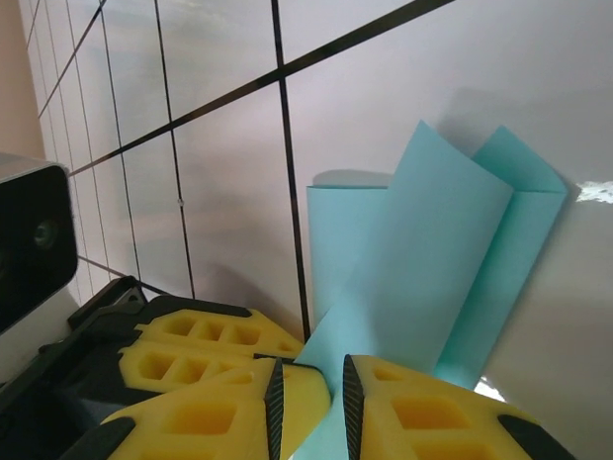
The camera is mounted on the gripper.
The estimated depth of the point at (577, 135) from the camera is 7.0 cm.
As the crow flies, the point at (46, 419) to the point at (402, 59) is 14.1 cm.
Looking through the camera, the point at (525, 400) is about 8.3 cm away.
Depth-wise, of the point at (112, 210) and the point at (402, 59), the nearer is the point at (402, 59).
From the viewpoint of this photo, the point at (278, 127) is 13.6 cm away.
